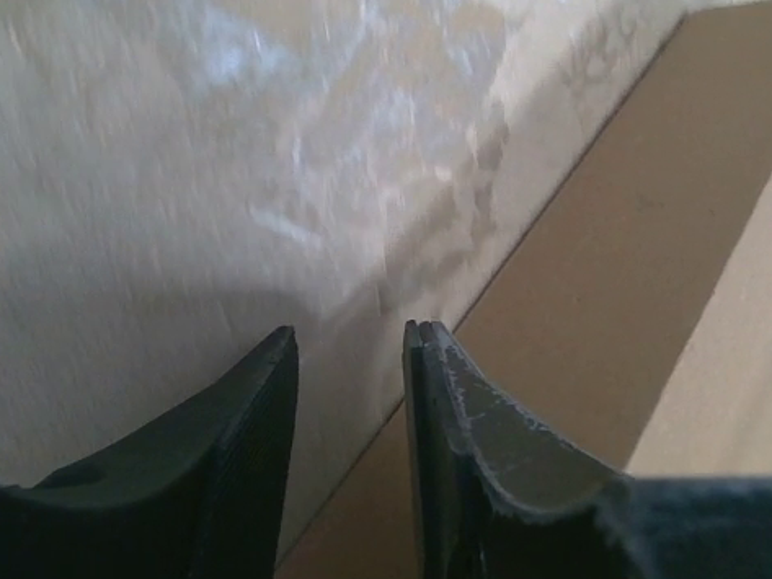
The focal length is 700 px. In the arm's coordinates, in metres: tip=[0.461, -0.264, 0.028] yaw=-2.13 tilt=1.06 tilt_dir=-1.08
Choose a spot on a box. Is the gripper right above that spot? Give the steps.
Box: at (687, 318)
Where the gripper would land: (320, 326)
Gap right in the picture ~ 0.066 m
Gap up in the picture ~ 0.001 m
Picture right, in the arm's axes = (cos(yaw), sin(yaw)) = (cos(-2.13), sin(-2.13)) = (-0.531, -0.848)
Picture up, in the arm's axes = (-sin(yaw), cos(yaw)) = (0.848, -0.531)
Move = gap right * picture right + gap up * picture up = 0.066 * (-0.531, -0.848) + 0.001 * (0.848, -0.531) = (-0.034, -0.056) m
New position = tip + move = (0.461, -0.264) + (-0.034, -0.056) = (0.427, -0.320) m
Distance to move = sqrt((-0.034)**2 + (-0.056)**2) = 0.066 m
Lined up (within 0.02 m)? 0.066 >= 0.02, so no
